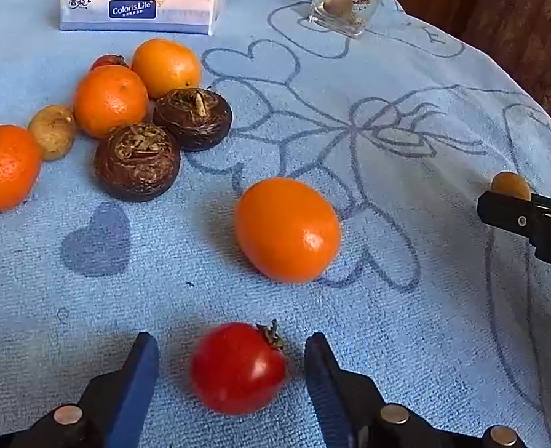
(1) Figure out whether the point at (419,7) or the point at (506,232) is nearer the camera. Return JSON.
Solution: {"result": "point at (506,232)"}
(2) Is the point at (444,240) farther from the camera than the point at (108,432)? Return JSON.
Solution: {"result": true}
(3) Quick one: depth of the point at (148,50) (inches)? Return JSON.
Solution: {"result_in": 7.4}
(4) Tell me the distance from the viewpoint to the point at (291,211). (in inches) Return JSON.
Solution: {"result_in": 5.2}
(5) distance from camera to the point at (23,310) (inches)? Return JSON.
Solution: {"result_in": 4.5}
(6) Judging from the image, how far is the point at (108,432) from the point at (291,211) (inches)? Return JSON.
Solution: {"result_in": 3.6}
